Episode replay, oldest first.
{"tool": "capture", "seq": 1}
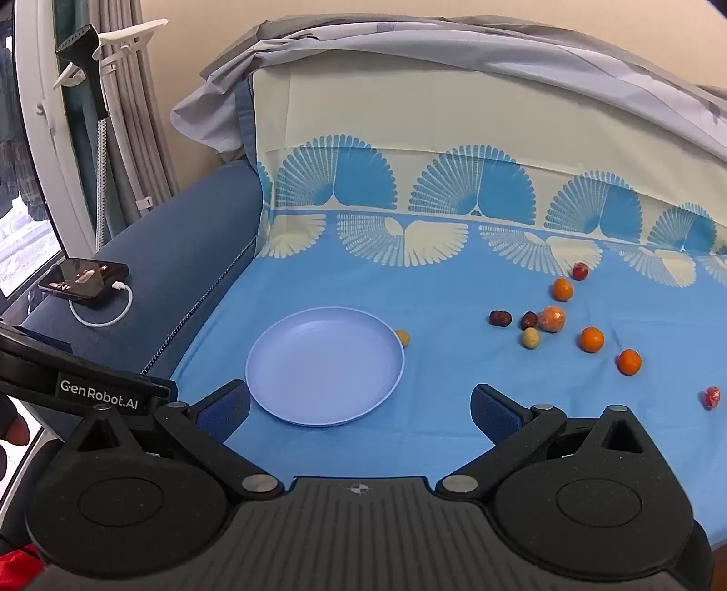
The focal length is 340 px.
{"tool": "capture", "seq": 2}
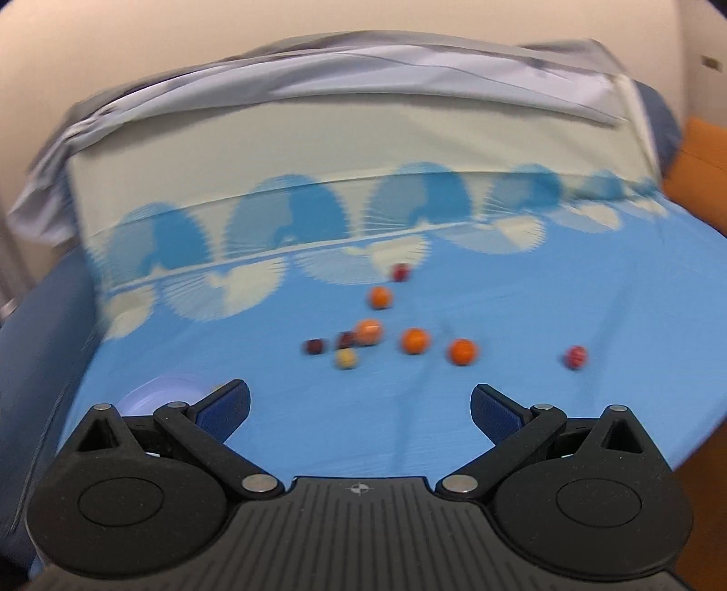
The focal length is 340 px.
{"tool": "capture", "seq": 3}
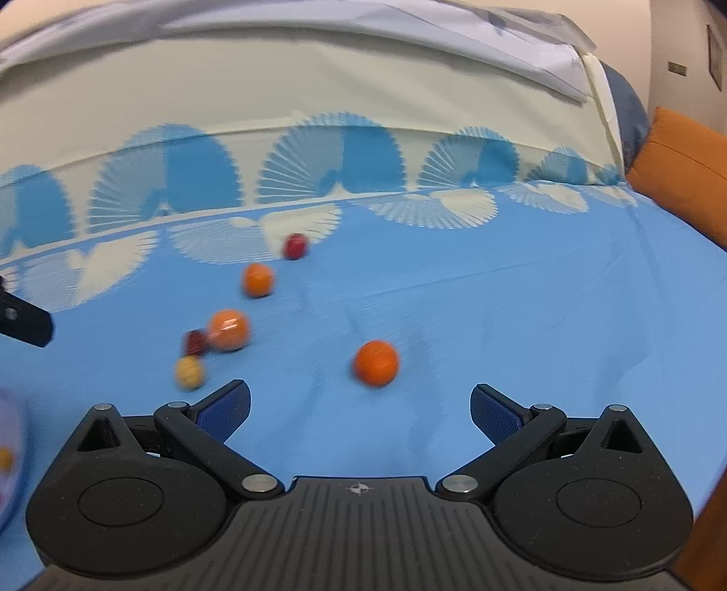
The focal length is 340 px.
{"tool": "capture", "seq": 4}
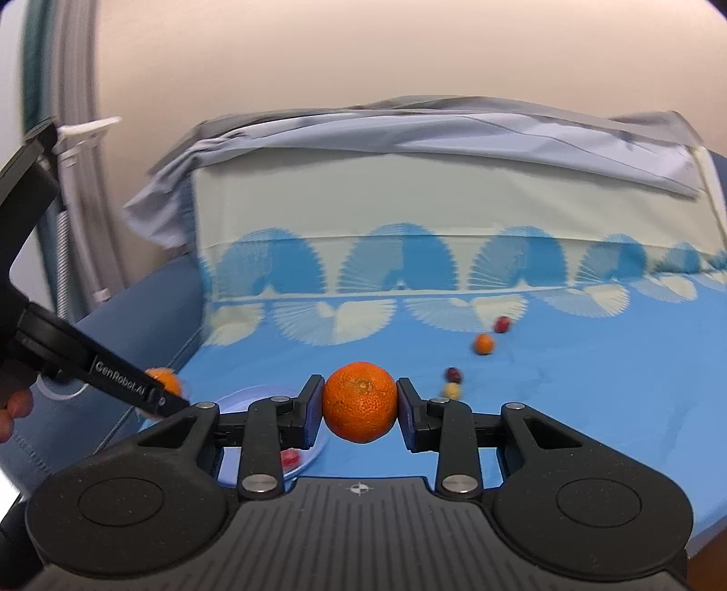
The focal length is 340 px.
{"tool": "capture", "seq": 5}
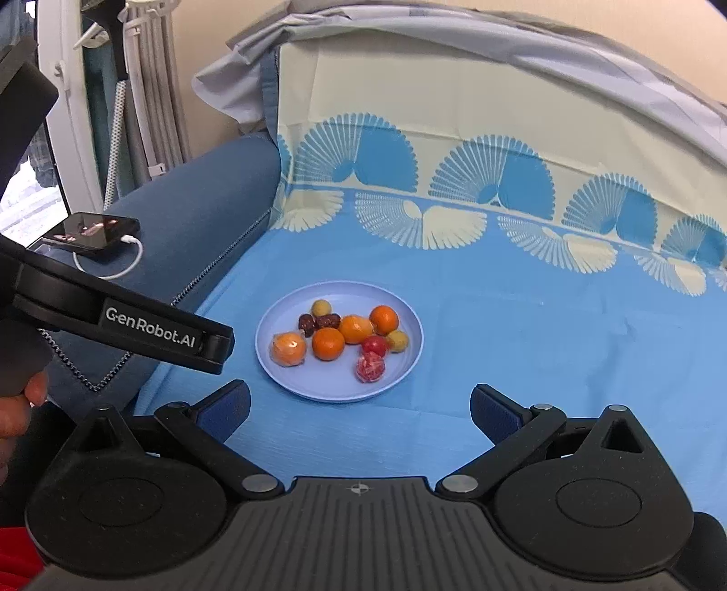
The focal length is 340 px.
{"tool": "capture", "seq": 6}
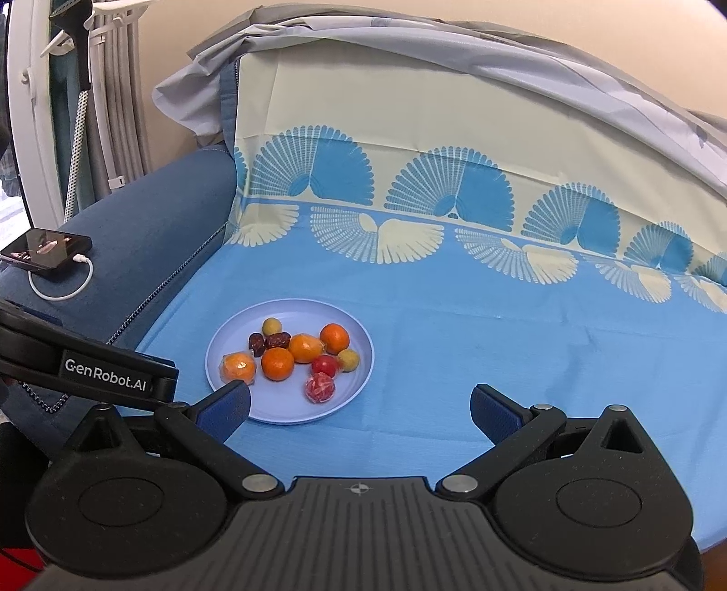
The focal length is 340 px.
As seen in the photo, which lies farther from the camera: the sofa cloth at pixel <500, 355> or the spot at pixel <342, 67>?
spot at pixel <342, 67>
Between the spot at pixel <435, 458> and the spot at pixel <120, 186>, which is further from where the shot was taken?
spot at pixel <120, 186>
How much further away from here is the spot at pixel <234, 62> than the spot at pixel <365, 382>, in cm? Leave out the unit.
22.1
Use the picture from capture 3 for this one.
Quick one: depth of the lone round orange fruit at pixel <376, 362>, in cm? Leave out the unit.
25.6
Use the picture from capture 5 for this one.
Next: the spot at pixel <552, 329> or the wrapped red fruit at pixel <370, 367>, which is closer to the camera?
wrapped red fruit at pixel <370, 367>
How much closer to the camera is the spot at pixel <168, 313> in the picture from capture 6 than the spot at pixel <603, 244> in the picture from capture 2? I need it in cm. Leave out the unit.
26.0
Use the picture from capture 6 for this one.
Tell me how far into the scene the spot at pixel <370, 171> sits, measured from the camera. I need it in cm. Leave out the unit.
65.6
